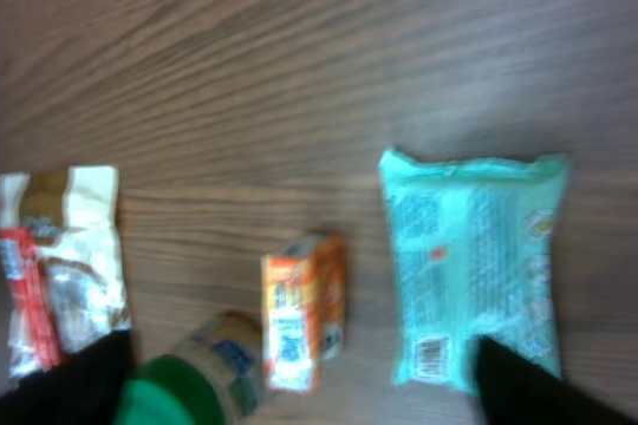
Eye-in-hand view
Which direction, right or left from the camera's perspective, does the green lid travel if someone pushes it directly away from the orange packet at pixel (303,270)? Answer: left
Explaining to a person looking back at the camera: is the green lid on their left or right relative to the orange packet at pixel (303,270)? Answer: right
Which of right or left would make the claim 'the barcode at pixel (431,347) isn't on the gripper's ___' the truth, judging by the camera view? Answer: left
